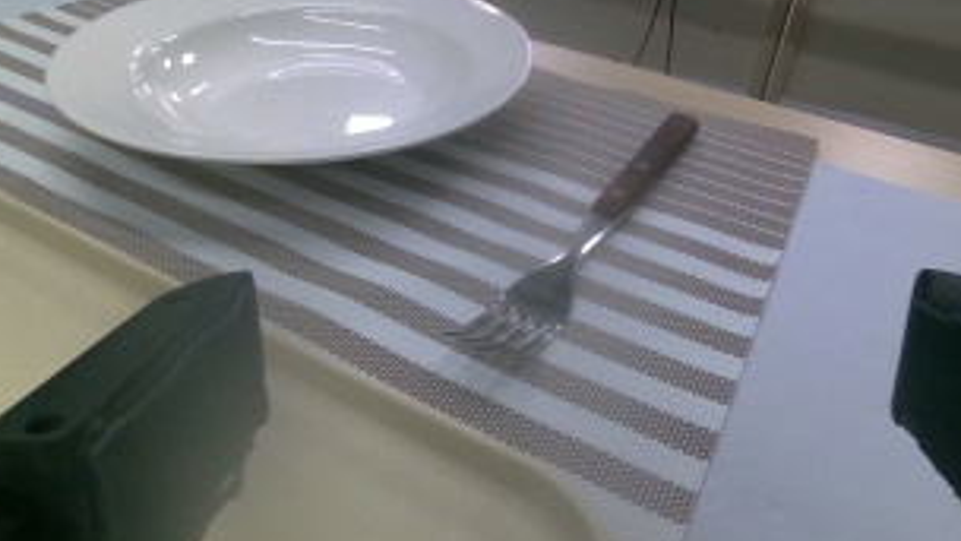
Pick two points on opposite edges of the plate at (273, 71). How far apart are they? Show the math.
Physical size ~ 20.1 cm
Edges: (48, 69), (526, 69)
Size in the image = 526 - 48 = 478 px
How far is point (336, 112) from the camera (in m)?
0.326
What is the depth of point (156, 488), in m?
0.066
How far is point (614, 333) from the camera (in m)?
0.229
